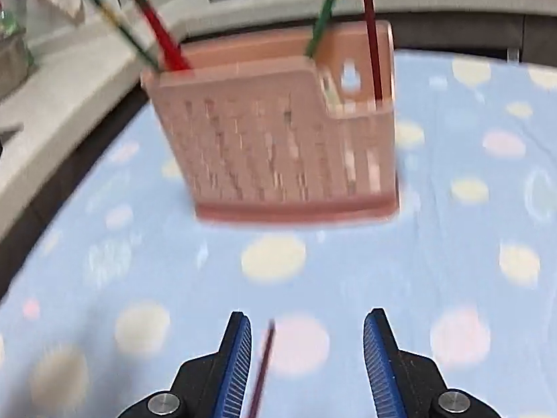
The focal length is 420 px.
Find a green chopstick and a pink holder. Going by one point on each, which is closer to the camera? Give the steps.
Green chopstick: pixel (119, 23), depth ≈ 23.0 cm
Pink holder: pixel (261, 147), depth ≈ 30.5 cm
Depths: 23.0 < 30.5
Answer: green chopstick
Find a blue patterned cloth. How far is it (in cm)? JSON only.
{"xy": [544, 259], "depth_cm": 28.1}
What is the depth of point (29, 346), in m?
0.298
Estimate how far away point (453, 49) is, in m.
0.716
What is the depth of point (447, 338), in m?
0.255
